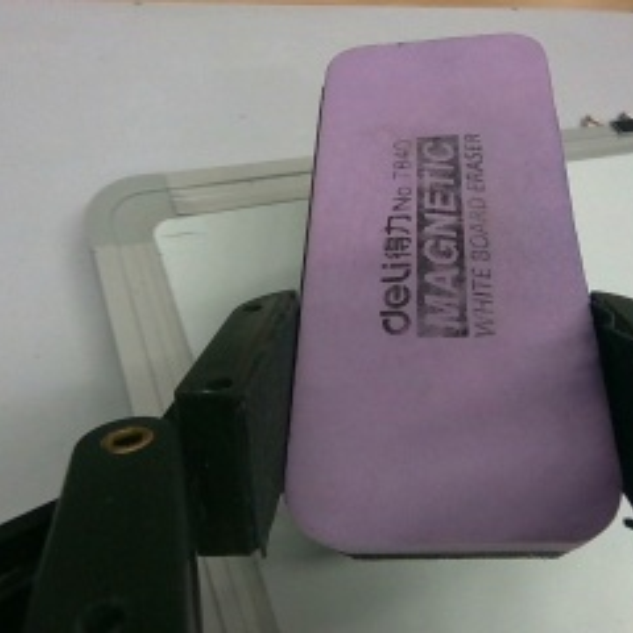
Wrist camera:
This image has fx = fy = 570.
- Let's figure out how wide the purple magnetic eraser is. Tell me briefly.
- Roughly 1.8 inches.
